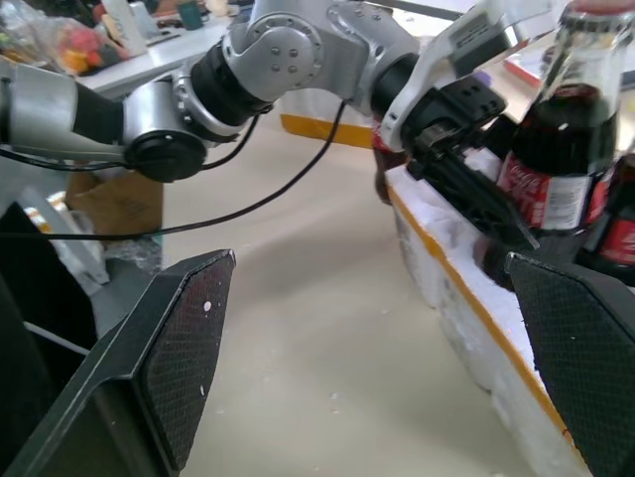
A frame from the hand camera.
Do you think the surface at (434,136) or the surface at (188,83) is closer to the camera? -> I'd say the surface at (434,136).
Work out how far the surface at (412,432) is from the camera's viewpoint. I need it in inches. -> Roughly 10.9 inches from the viewpoint.
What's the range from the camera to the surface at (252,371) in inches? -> The depth is 13.3 inches.
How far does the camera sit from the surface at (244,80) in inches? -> Maybe 10.7 inches.
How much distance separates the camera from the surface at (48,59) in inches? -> 45.6 inches, roughly.
